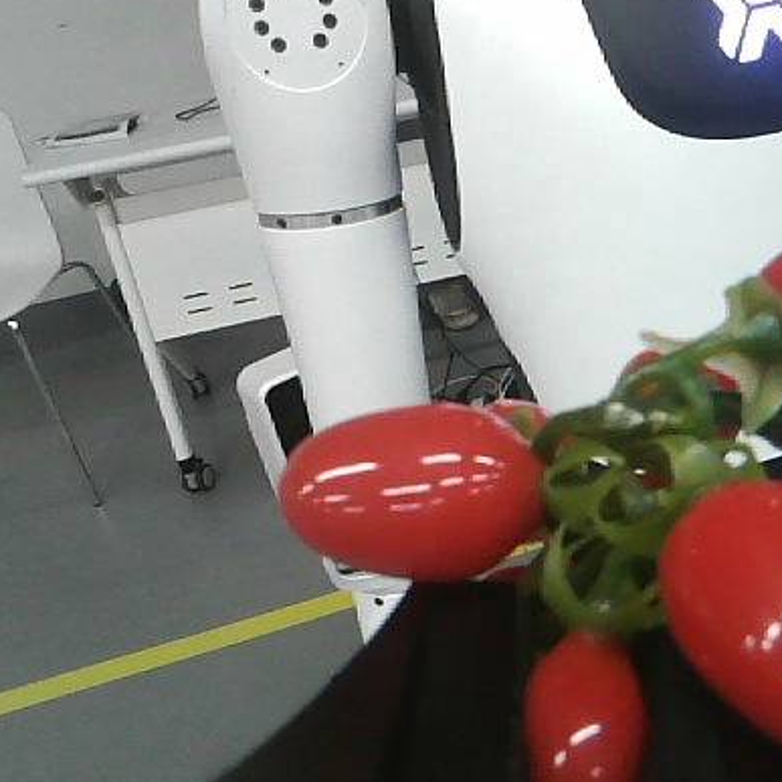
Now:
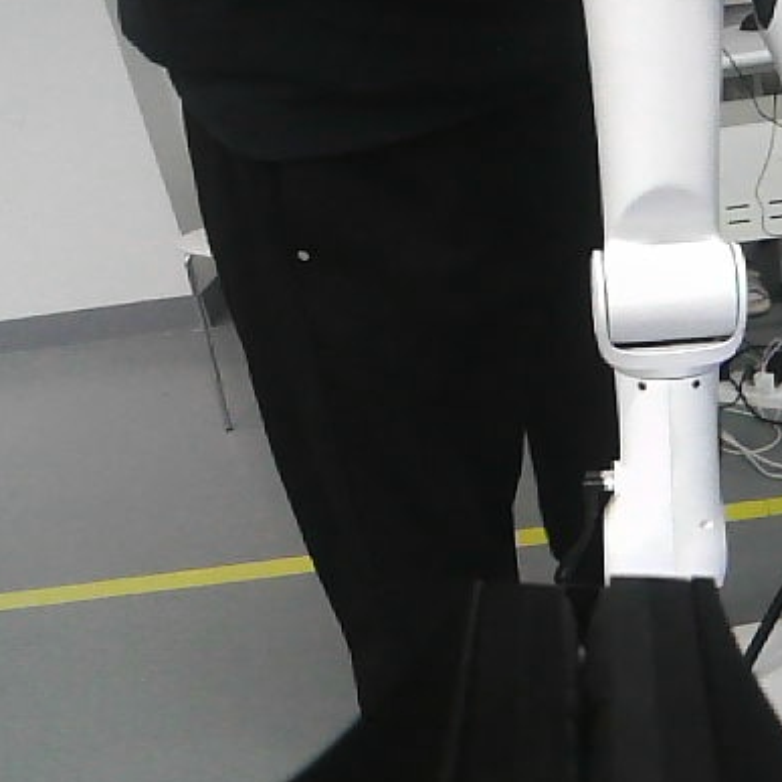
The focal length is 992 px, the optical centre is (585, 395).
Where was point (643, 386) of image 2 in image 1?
[380, 601]
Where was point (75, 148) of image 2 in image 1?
out of view
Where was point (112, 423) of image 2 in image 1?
out of view
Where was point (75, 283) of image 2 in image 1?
out of view
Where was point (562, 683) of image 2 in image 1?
on the gripper
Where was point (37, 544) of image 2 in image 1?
out of view
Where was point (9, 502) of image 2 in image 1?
out of view
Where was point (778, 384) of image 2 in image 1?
hidden
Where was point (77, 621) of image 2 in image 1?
out of view
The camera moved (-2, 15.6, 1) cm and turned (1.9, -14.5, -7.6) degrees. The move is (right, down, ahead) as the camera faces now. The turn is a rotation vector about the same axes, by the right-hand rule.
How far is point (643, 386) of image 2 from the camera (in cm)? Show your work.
Match in image 1: (380, 601)
Lens distortion: small
With the camera's turn undone = (380, 601) rotated by (-1.9, 14.5, 7.6) degrees = (606, 618)
Parallax in y = 618 − 386 = 232 px
Pixels from centre = 618 − 395 = 223 px
Depth = (focal length × move down − pixels from centre × move ahead) ÷ parallax = (992 × 15.6 − 223 × 1) ÷ 232 = (15475.2 − 223) ÷ 232 = 15252.2 ÷ 232 = 65.7 cm
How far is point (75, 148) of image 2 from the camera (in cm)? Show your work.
Match in image 1: out of view, so can't triangulate
Depth by eye ≈ 327.6 cm
